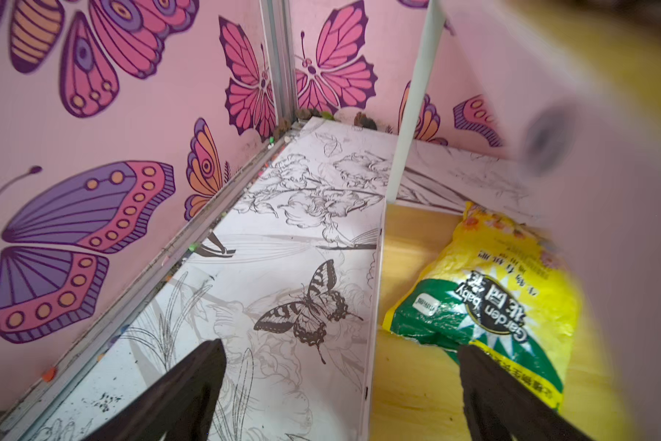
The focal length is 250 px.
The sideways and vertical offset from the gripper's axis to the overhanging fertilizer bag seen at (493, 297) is 10.0 cm right and 2.9 cm down.
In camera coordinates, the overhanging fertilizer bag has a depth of 16.2 cm.
